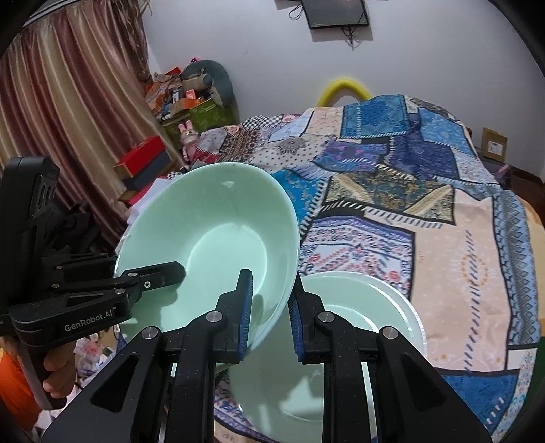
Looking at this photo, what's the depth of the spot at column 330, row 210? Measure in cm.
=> 33.0
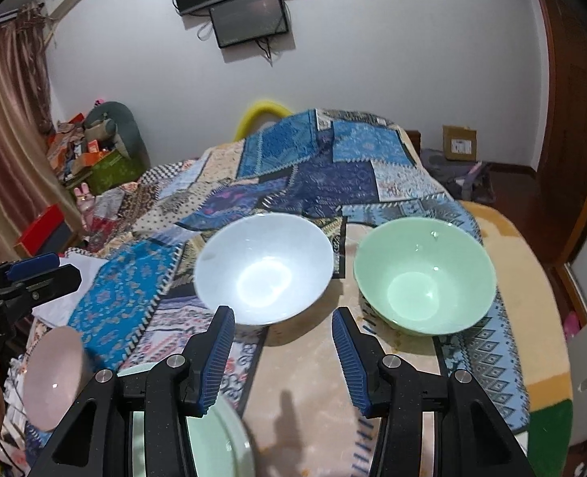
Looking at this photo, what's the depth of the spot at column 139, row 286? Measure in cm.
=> 33.6
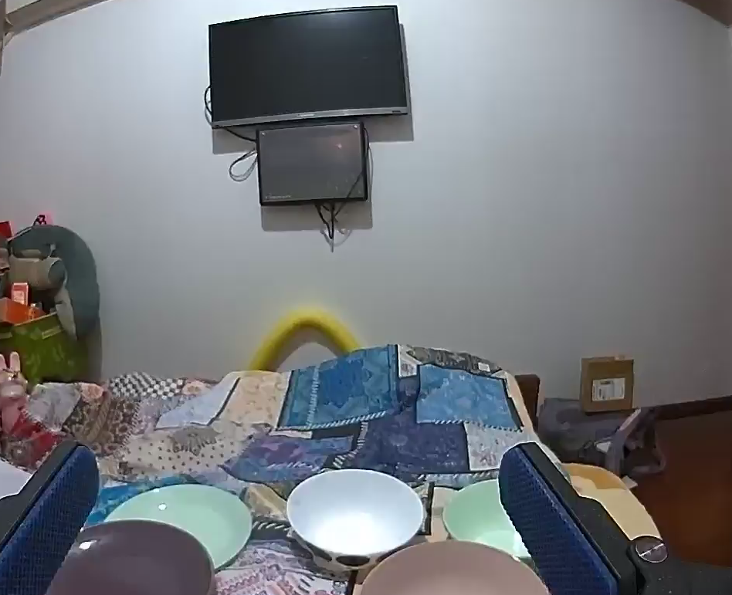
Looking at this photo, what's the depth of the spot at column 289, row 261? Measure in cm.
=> 180.6
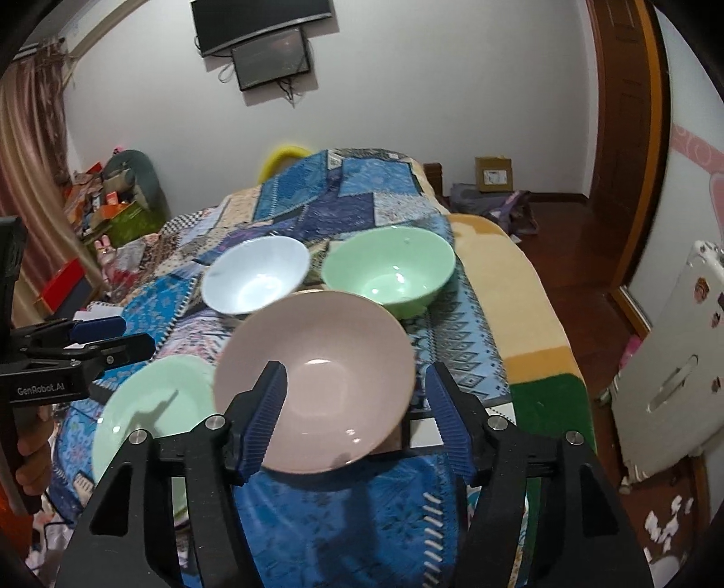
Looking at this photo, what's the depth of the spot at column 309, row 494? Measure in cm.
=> 17.0
